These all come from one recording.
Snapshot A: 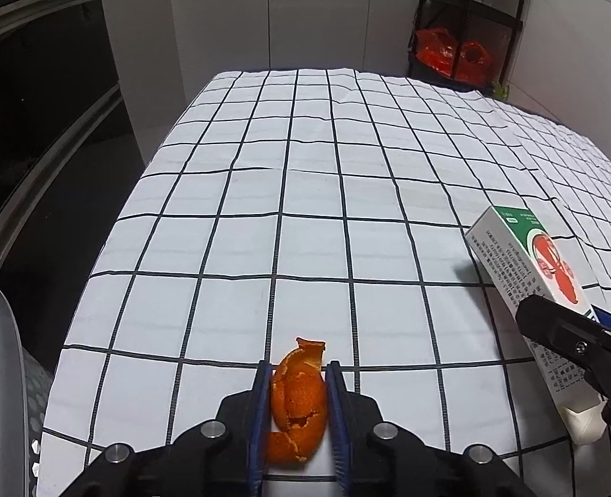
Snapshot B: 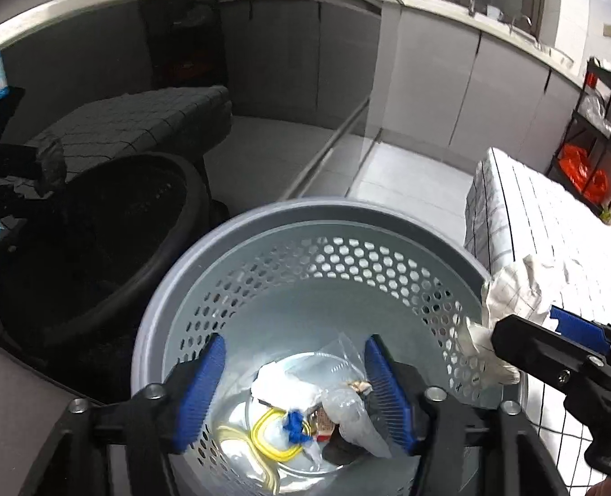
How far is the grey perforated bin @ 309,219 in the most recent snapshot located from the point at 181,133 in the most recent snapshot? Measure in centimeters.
roughly 41.4cm
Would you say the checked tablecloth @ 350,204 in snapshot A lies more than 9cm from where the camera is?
yes
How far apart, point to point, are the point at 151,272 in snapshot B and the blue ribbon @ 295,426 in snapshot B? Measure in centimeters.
roughly 27.3cm
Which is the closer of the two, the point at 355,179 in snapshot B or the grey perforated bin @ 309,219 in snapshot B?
the grey perforated bin @ 309,219 in snapshot B
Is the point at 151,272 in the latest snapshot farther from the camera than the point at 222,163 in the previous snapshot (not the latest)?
no
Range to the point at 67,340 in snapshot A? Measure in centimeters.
roughly 12.7cm
